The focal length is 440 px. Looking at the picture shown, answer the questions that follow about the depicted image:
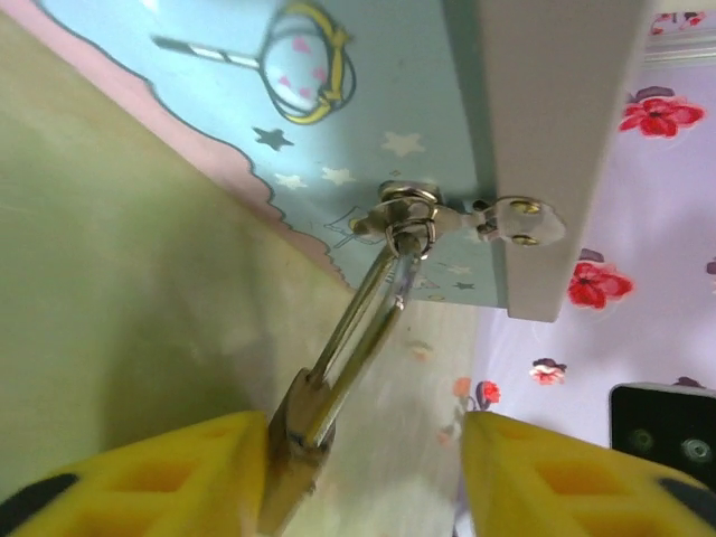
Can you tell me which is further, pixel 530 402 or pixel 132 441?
pixel 530 402

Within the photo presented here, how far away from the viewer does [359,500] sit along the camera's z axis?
203 mm

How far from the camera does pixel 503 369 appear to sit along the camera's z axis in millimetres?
626

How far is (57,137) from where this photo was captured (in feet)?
0.212

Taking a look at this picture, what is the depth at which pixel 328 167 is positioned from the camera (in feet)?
0.258

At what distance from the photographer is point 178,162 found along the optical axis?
87mm

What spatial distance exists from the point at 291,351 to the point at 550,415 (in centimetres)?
56.4

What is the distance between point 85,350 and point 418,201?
6.2 cm

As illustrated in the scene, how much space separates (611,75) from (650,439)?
17.6 centimetres

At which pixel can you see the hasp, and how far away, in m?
(413, 214), 0.084 m

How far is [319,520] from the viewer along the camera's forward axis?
0.533 ft

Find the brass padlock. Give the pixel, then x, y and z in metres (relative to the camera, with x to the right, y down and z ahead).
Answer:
(292, 459), at (-0.014, 0.040, 0.091)

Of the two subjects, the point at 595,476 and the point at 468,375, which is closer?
the point at 595,476

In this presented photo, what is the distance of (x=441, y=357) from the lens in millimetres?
363

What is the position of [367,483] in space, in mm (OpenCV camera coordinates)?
(5, 104, 212)

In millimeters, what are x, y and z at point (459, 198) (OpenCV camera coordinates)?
(18, -13, 79)

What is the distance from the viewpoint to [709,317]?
1.846ft

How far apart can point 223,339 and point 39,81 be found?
0.203 ft

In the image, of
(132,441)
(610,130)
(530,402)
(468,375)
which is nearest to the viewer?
(610,130)
